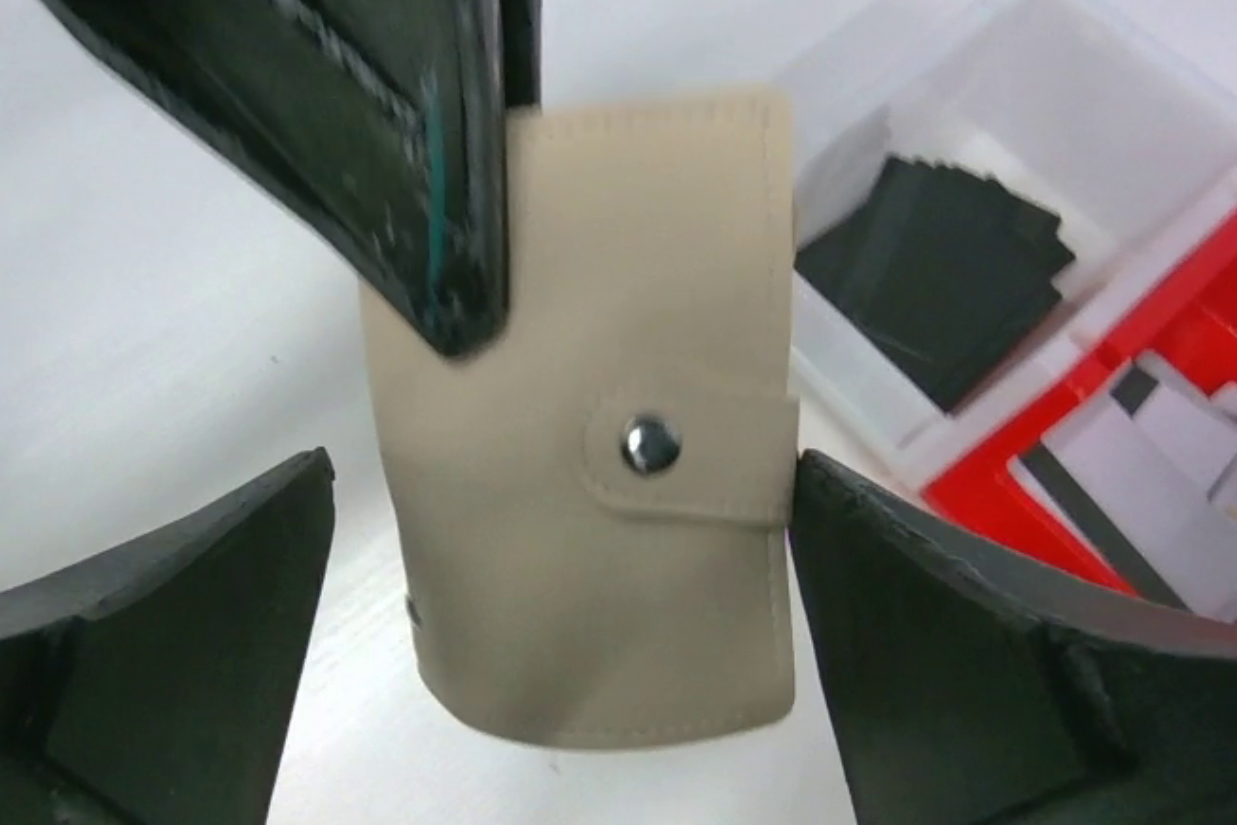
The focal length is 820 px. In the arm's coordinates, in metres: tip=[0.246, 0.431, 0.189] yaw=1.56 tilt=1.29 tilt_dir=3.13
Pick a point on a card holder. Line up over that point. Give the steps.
Card holder: at (600, 608)
Going straight down, the gripper lands at: (556, 465)
Error right in the picture ~ 0.007 m
Error up in the picture ~ -0.026 m
Picture right, in the arm's axes = (cos(yaw), sin(yaw)) = (cos(1.56), sin(1.56)) = (0.011, 1.000)
Picture up, in the arm's axes = (-sin(yaw), cos(yaw)) = (-1.000, 0.011)
Move = error right * picture right + error up * picture up = 0.007 * (0.011, 1.000) + (-0.026) * (-1.000, 0.011) = (0.026, 0.007) m
Goal = tip + move = (0.246, 0.431) + (0.026, 0.007) = (0.272, 0.438) m
Length of the move = sqrt(0.026**2 + 0.007**2) = 0.027 m
Lined up before the move (within 0.02 m)? 0.027 >= 0.02, so no
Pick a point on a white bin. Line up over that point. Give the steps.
White bin: at (1033, 95)
Going straight down, the gripper lands at: (556, 465)
Error right in the picture ~ 0.207 m
Error up in the picture ~ 0.206 m
Picture right, in the arm's axes = (cos(yaw), sin(yaw)) = (cos(1.56), sin(1.56)) = (0.011, 1.000)
Picture up, in the arm's axes = (-sin(yaw), cos(yaw)) = (-1.000, 0.011)
Move = error right * picture right + error up * picture up = 0.207 * (0.011, 1.000) + 0.206 * (-1.000, 0.011) = (-0.204, 0.209) m
Goal = tip + move = (0.246, 0.431) + (-0.204, 0.209) = (0.042, 0.640) m
Length of the move = sqrt((-0.204)**2 + 0.209**2) = 0.292 m
Lined up before the move (within 0.02 m)? 0.292 >= 0.02, so no
